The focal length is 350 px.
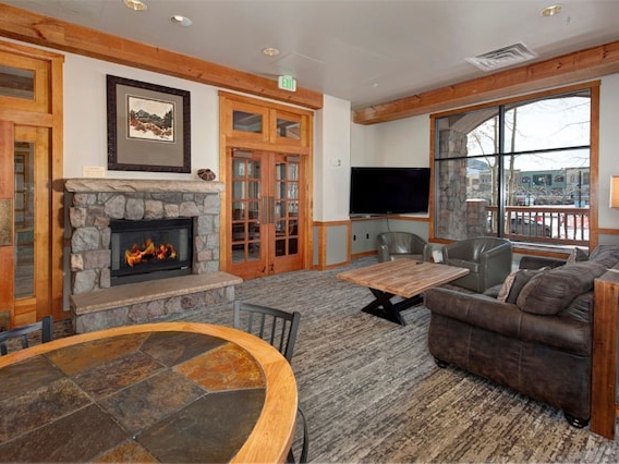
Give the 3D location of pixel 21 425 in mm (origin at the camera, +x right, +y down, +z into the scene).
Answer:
(-790, 531, 967)

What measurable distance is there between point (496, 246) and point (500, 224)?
1.14 meters

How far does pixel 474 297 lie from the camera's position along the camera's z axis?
2.35m

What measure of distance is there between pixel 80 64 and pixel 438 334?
4431mm

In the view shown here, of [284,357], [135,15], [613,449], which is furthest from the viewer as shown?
[135,15]

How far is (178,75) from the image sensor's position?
14.4 feet

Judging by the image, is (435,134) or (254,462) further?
(435,134)

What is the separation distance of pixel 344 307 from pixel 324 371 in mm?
1497

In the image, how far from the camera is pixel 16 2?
10.4 feet

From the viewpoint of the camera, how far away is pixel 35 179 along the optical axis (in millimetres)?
3596

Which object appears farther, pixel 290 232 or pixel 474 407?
pixel 290 232

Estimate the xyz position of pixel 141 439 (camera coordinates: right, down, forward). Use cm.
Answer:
(-44, 54, 91)

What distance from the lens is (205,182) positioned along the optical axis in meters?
4.45

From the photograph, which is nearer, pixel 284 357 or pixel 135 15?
pixel 284 357

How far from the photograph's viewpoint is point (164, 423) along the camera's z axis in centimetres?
97

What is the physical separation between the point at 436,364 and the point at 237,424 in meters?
2.12

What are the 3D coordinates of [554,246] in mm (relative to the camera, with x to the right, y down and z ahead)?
(3629, 218, 5044)

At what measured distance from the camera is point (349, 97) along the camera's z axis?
19.7ft

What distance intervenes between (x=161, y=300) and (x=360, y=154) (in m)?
4.97

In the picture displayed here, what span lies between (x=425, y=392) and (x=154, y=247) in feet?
11.5

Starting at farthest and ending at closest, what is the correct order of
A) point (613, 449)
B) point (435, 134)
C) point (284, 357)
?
point (435, 134), point (613, 449), point (284, 357)

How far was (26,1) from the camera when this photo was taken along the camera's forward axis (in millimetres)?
3134

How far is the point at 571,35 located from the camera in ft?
11.9
